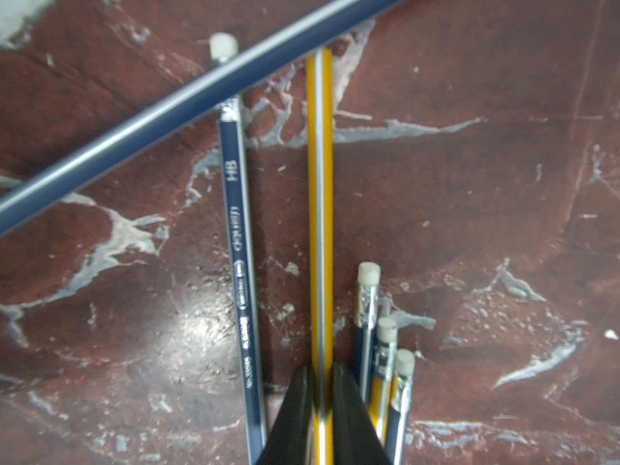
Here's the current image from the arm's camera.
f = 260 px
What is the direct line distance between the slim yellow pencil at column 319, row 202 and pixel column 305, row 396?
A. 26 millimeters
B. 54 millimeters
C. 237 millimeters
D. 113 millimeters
B
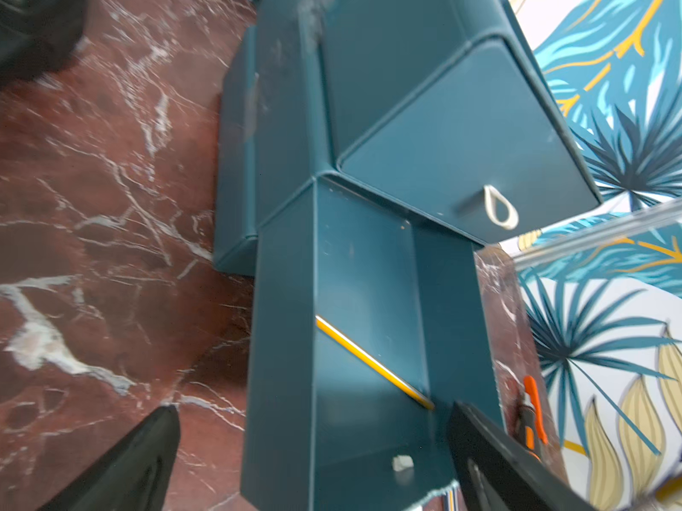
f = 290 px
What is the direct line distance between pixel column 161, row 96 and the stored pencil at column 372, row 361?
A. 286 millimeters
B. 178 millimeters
A
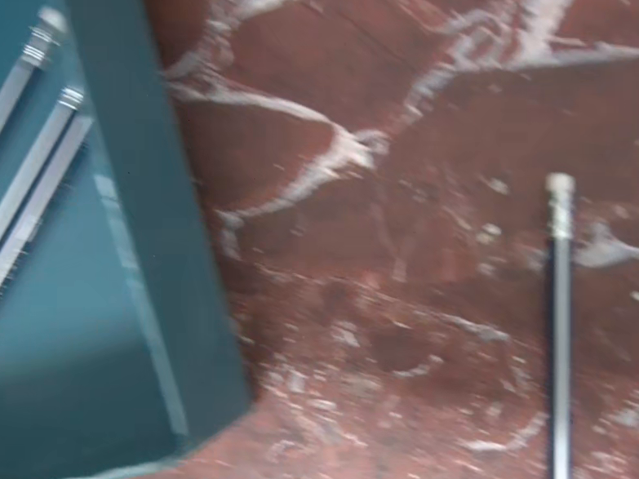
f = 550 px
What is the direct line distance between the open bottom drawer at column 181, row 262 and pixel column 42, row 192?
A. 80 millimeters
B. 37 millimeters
A
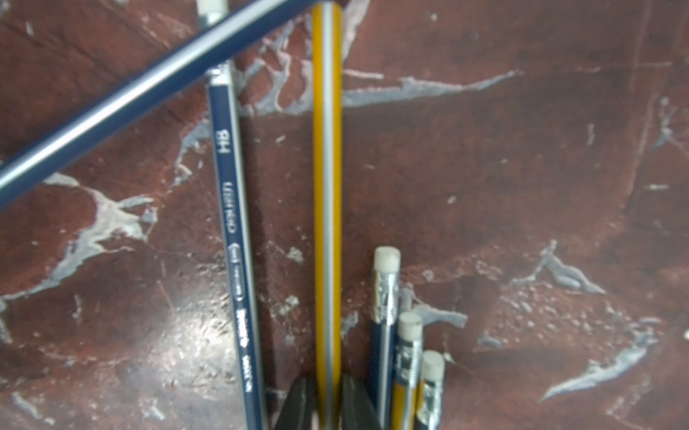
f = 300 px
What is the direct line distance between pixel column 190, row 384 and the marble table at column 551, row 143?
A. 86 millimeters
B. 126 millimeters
B
